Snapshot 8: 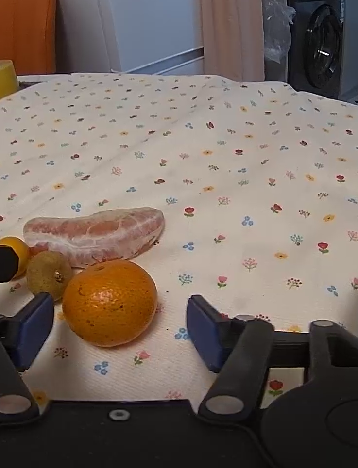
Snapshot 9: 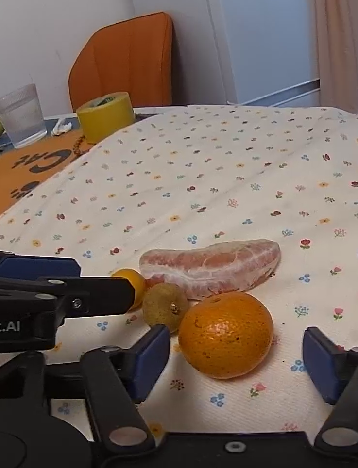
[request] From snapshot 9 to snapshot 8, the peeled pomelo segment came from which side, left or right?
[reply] Right
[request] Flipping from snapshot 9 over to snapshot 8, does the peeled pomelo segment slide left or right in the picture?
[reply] Left
